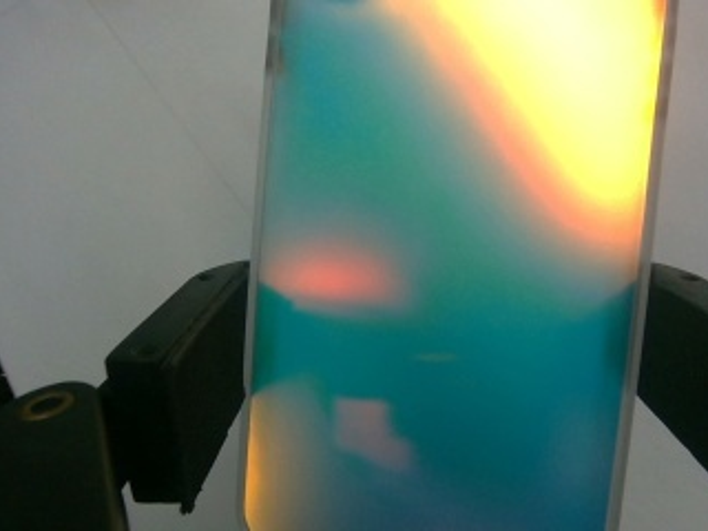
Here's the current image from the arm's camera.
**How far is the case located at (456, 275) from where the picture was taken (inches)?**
Approximately 3.1 in.

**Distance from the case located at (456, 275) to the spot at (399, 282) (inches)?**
Looks like 0.4 in.

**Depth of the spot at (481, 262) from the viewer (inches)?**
Around 3.1 in.

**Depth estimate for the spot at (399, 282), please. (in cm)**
Somewhere near 7.9 cm.

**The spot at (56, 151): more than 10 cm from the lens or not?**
Yes

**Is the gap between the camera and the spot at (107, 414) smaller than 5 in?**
Yes

